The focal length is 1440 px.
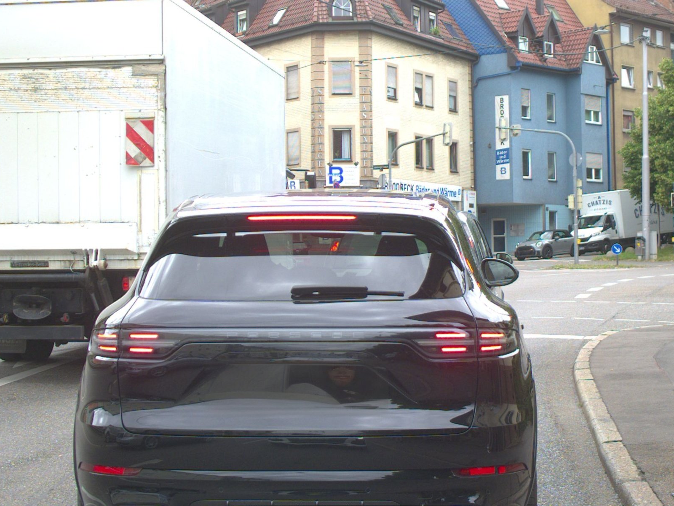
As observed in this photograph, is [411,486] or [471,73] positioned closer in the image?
[411,486]

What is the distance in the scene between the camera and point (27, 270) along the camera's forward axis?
12.9 meters

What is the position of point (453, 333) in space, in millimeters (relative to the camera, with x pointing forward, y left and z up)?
(5571, -449, -308)

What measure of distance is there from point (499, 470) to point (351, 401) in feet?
2.06

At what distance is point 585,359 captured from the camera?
50.7ft

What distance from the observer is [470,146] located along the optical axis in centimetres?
7721

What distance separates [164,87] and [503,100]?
66.9 meters

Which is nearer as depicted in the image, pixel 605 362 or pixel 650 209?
pixel 605 362

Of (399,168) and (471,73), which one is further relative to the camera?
(471,73)

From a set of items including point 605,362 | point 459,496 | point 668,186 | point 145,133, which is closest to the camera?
point 459,496

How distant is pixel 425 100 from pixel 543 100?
9.16 meters

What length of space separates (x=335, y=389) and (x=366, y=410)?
15 centimetres

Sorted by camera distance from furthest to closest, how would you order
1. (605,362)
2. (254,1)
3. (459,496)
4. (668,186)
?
1. (254,1)
2. (668,186)
3. (605,362)
4. (459,496)

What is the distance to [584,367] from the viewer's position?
14590 millimetres

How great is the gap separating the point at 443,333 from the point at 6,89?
819 cm

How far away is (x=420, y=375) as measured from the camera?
555cm

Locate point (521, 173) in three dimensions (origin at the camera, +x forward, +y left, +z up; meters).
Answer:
(77.74, -9.92, 4.28)

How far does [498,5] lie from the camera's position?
7910 centimetres

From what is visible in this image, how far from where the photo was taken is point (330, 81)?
68897mm

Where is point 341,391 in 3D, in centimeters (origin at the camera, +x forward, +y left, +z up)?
(554, -2, -53)

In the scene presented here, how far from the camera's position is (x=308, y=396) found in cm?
554

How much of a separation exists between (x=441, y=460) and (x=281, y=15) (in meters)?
68.3

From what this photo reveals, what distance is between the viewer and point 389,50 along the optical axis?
69855 millimetres
